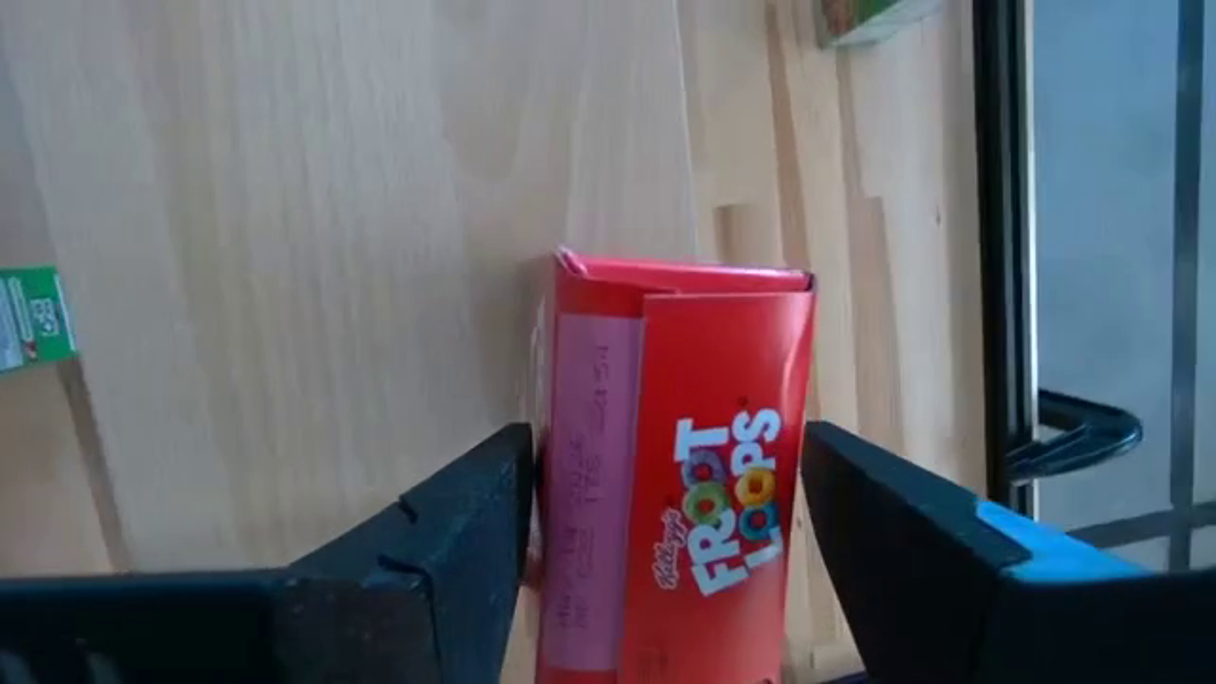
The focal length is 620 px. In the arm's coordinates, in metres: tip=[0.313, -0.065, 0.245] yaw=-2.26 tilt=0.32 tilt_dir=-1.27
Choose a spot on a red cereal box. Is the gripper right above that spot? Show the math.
Red cereal box: at (675, 477)
Where the gripper would land: (679, 448)
Offset right in the picture ≈ -0.005 m
Offset up in the picture ≈ 0.000 m
Picture right, in the arm's axes = (cos(yaw), sin(yaw)) = (cos(-2.26), sin(-2.26)) = (-0.636, -0.772)
Picture up, in the arm's axes = (-sin(yaw), cos(yaw)) = (0.772, -0.636)
Move = offset right * picture right + offset up * picture up = -0.005 * (-0.636, -0.772) + 0.000 * (0.772, -0.636) = (0.003, 0.004) m
Target = tip + move = (0.313, -0.065) + (0.003, 0.004) = (0.316, -0.061) m
Length of the move = sqrt(0.003^2 + 0.004^2) = 0.005 m
Lined up (within 0.02 m)? 0.005 < 0.02, so yes
